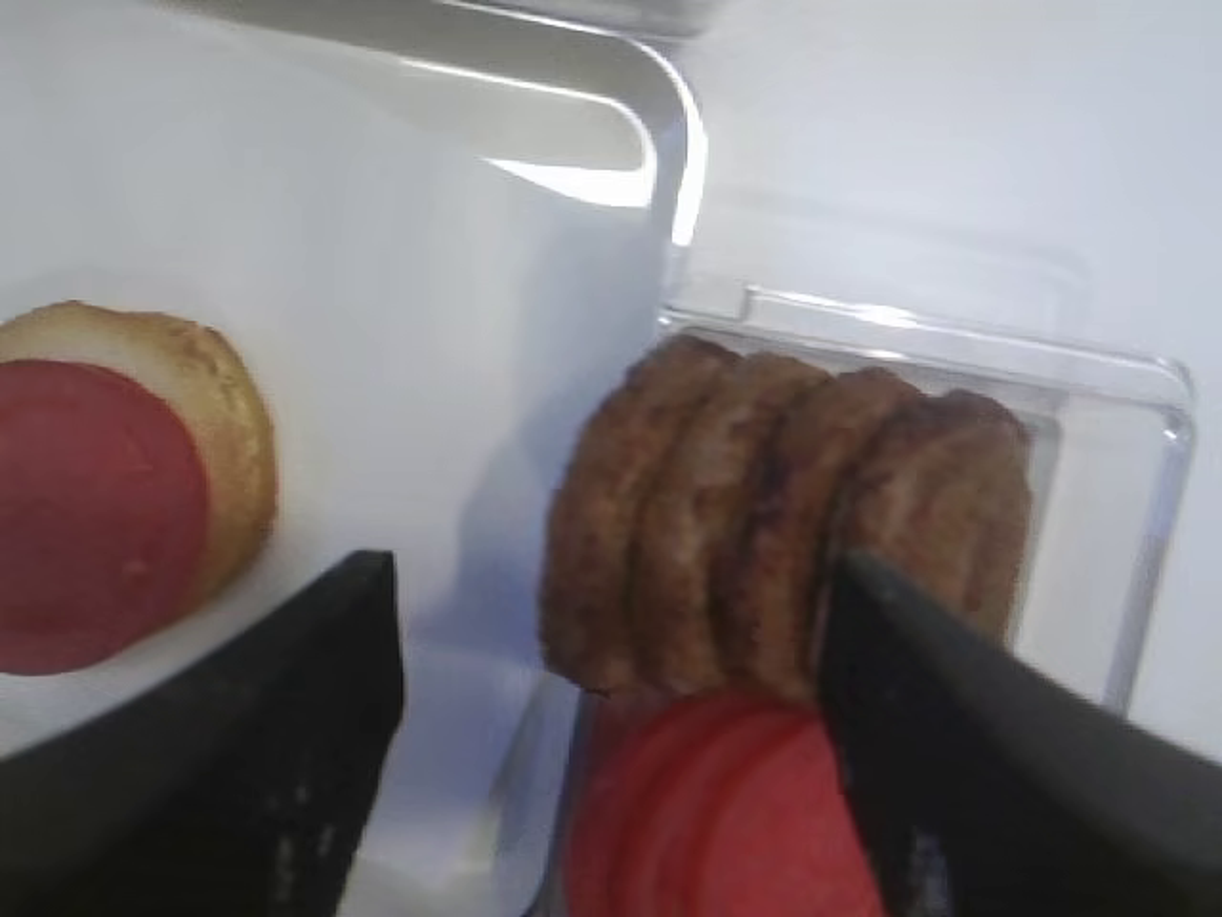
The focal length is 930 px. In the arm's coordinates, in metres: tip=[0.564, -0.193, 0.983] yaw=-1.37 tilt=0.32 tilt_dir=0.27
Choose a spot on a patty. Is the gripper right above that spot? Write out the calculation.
Patty: at (634, 428)
Going straight down, the gripper lands at: (618, 529)
Error right in the picture ≈ 0.003 m
Error up in the picture ≈ 0.021 m
Picture right, in the arm's axes = (cos(yaw), sin(yaw)) = (cos(-1.37), sin(-1.37)) = (0.199, -0.980)
Picture up, in the arm's axes = (-sin(yaw), cos(yaw)) = (0.980, 0.199)
Move = error right * picture right + error up * picture up = 0.003 * (0.199, -0.980) + 0.021 * (0.980, 0.199) = (0.021, 0.001) m
Target = tip + move = (0.564, -0.193) + (0.021, 0.001) = (0.585, -0.192) m
Distance to move = sqrt(0.021^2 + 0.001^2) = 0.021 m
Lined up (within 0.02 m)? 0.021 >= 0.02, so no
